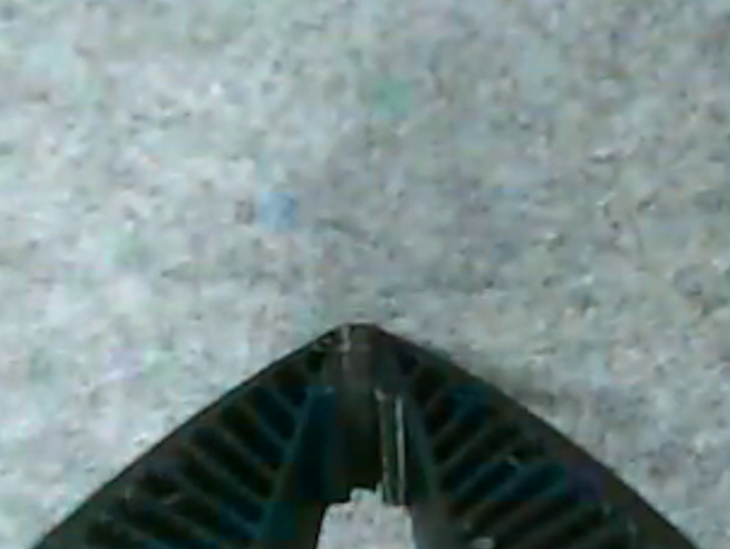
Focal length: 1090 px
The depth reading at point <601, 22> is 12.7 cm.
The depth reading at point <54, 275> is 14.1 cm.
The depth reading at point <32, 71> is 13.2 cm.
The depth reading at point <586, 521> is 11.2 cm.
